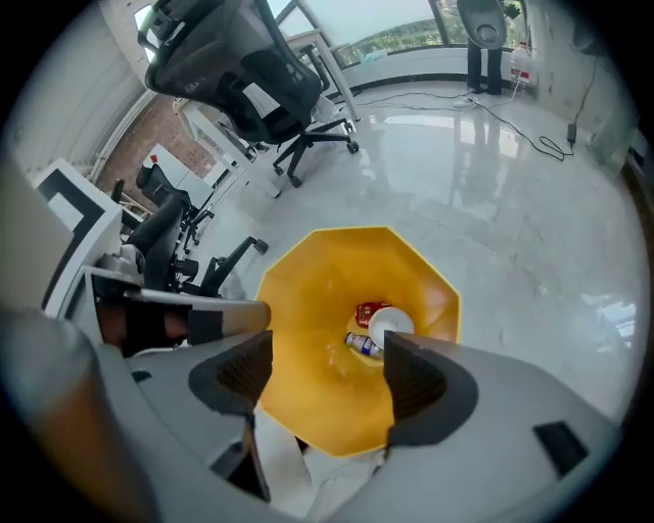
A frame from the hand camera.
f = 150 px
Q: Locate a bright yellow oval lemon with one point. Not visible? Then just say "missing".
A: missing
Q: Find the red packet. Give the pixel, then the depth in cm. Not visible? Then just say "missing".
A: 370,311, 35.7 centimetres
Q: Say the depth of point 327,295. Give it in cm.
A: 28.8
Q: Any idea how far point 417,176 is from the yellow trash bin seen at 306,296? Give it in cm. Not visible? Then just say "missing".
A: 58.0
